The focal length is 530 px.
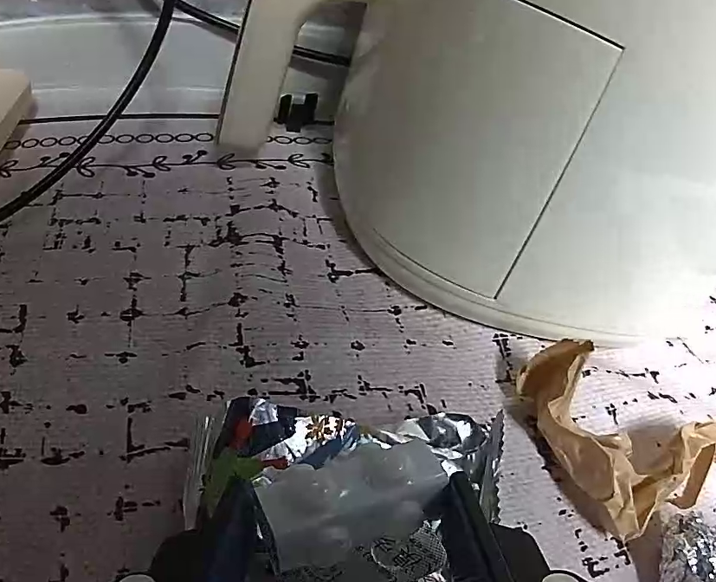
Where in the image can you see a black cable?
(151, 56)

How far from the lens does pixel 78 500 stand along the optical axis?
0.138 m

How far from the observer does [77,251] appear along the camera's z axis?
212 millimetres

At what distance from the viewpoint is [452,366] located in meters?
0.216

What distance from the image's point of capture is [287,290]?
0.220 m

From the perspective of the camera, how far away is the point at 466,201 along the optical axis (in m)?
0.189

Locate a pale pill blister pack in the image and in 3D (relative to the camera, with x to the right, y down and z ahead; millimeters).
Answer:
(346, 493), at (-2, 43, 108)

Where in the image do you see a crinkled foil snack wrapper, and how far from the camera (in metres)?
(277,428), 0.143 metres

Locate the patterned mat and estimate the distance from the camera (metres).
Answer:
(87, 493), 0.141 metres

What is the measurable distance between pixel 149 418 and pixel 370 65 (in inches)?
6.56

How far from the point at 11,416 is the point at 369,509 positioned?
13.0 centimetres

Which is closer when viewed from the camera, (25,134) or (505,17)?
(505,17)

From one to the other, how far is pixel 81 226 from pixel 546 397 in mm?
215

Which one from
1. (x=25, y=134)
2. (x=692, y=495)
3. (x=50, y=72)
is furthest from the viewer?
(x=50, y=72)

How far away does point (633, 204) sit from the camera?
0.173 m

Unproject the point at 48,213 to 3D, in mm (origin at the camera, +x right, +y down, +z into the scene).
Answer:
(-149, -41, 226)

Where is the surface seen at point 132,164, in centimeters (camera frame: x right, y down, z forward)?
(-12.1, -7.1, 26.6)

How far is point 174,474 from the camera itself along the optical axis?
0.500 feet

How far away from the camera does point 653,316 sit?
0.218m

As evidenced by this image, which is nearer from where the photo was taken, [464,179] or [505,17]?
[505,17]

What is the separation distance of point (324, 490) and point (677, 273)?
0.585 ft
